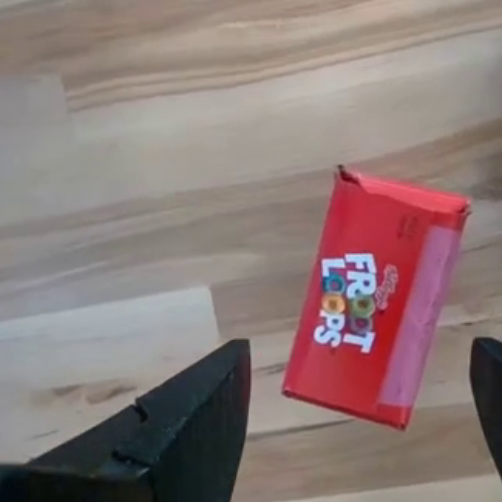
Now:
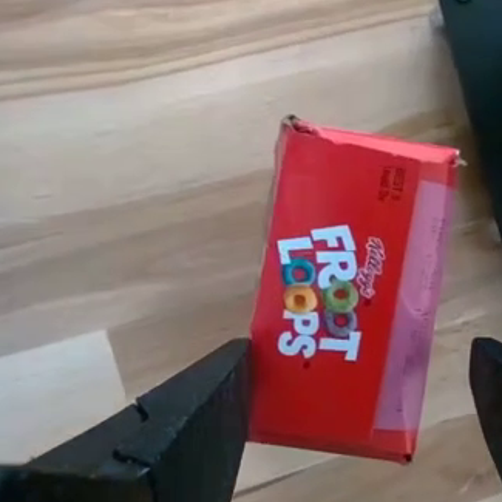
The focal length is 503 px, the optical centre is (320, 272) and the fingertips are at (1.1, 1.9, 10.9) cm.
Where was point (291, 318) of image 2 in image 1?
[325, 316]
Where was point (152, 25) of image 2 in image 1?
[261, 36]
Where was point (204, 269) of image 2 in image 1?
[288, 245]
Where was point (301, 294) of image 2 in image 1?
[334, 300]
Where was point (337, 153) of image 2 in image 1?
[369, 200]
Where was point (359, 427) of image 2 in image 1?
[367, 400]
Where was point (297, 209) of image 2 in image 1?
[337, 237]
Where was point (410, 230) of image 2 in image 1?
[418, 263]
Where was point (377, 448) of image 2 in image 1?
[381, 417]
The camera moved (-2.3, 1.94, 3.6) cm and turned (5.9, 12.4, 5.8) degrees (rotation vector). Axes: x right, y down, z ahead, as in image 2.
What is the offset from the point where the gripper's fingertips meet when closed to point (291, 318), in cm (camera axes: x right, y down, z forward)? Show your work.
In image 1: (325, 316)
Lens distortion: small
With the camera's turn undone = (325, 316) rotated by (-5.9, -12.4, -5.8) degrees = (221, 375)
Disparity in x = 221 - 291 = -70 px
Pixels from centre = 221 - 320 = -99 px
Depth = (focal length * move right - pixels from centre * move ahead) / disparity = (503 * (-2.3) - (-99) * 3.6) / (-70) = (-1156.9 - (-356.4)) / (-70) = -800.5 / (-70) = 11.4 cm
Right of the camera = (x - centre x) * depth / focal length = (291 - 320) * 11.4 / 503 = -0.7 cm
Down from the camera = (y - centre y) * depth / focal length = (318 - 272) * 11.4 / 503 = 1.0 cm
Offset = (right, down, depth) - fingertips = (-0.7, 1.0, 11.4) - (1.1, 1.9, 10.9) = (-1.8, -0.9, 0.5) cm
Is that point where the fingertips would close? maybe
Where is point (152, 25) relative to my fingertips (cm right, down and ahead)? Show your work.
In image 1: (261, 36)
Lens distortion: small
With the camera's turn undone = (261, 36) rotated by (-5.9, -12.4, -5.8) degrees = (129, 98)
Disparity in y = 98 - 25 = 73 px
Pixels from centre = 98 - 272 = -174 px
Depth = (focal length * move down - pixels from centre * move ahead) / disparity = (503 * 1.94 - (-174) * 3.6) / 73 = (975.82 - (-626.4)) / 73 = 1602.22 / 73 = 21.9 cm
Right of the camera ≈ -7.4 cm
Down from the camera ≈ -10.9 cm
Offset = (right, down, depth) - fingertips = (-7.4, -10.9, 21.9) - (1.1, 1.9, 10.9) = (-8.5, -12.8, 11.0) cm
Is that point where the fingertips would close? no
